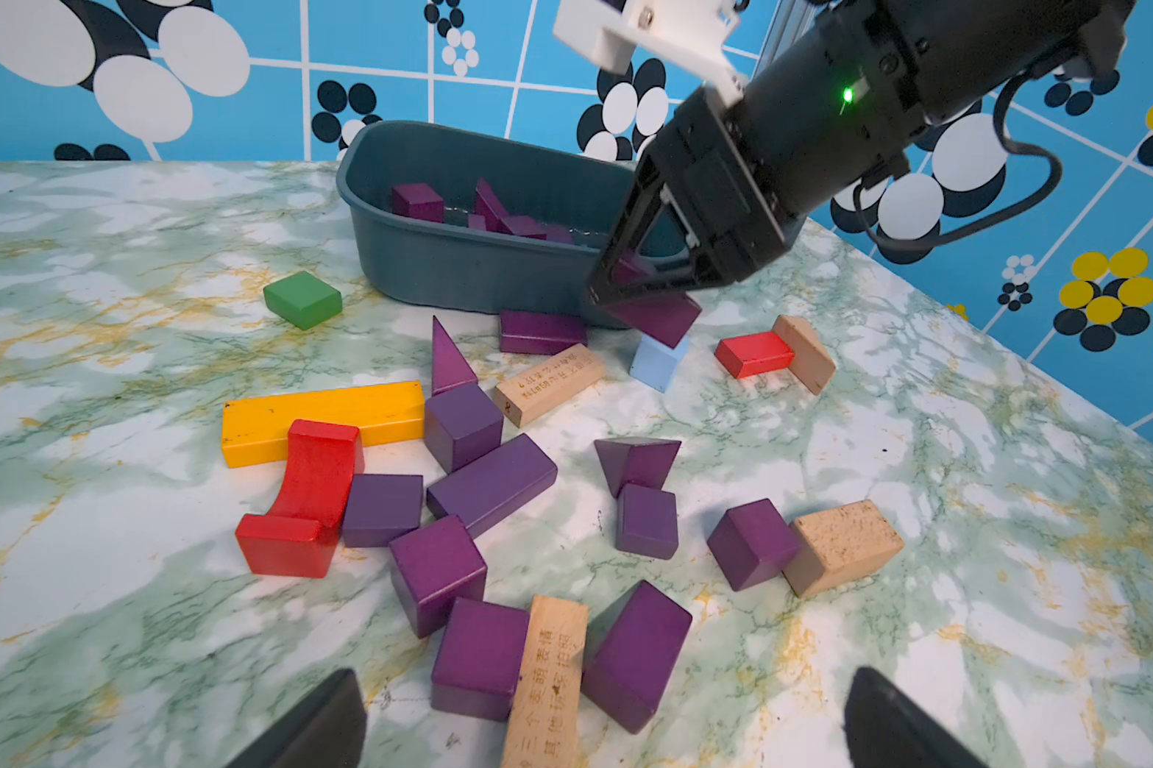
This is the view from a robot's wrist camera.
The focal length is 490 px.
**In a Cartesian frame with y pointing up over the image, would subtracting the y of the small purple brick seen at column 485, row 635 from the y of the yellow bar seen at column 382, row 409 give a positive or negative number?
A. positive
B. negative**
A.

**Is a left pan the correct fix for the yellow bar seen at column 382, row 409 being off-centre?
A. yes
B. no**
A.

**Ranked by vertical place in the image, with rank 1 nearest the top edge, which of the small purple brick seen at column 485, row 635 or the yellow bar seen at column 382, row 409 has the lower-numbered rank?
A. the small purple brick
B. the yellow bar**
B.

